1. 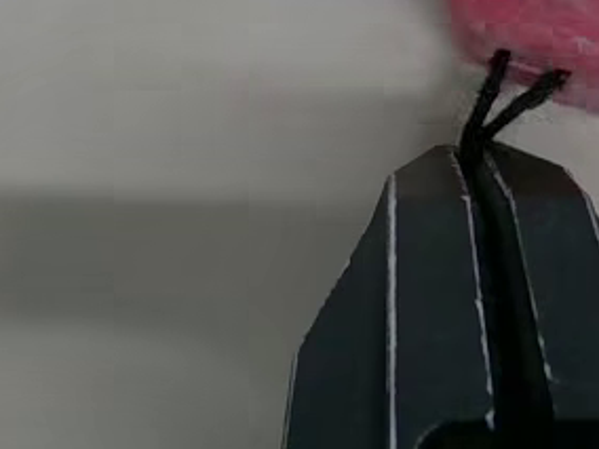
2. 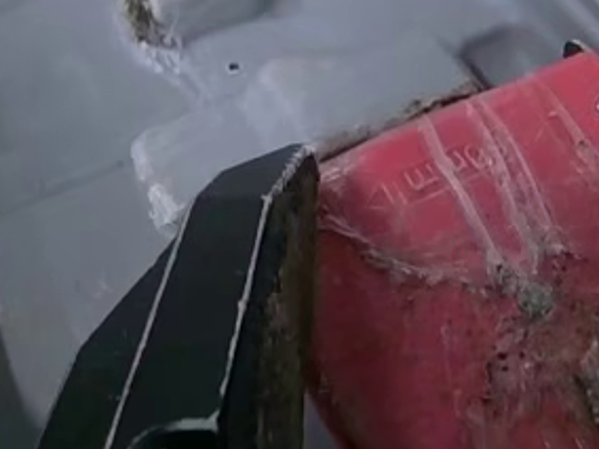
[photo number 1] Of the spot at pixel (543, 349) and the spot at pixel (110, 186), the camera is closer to the spot at pixel (543, 349).
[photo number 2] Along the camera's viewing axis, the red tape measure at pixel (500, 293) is 97 mm out.
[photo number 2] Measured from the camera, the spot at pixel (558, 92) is 113 mm away.
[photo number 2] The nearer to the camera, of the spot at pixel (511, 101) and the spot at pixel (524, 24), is the spot at pixel (511, 101).
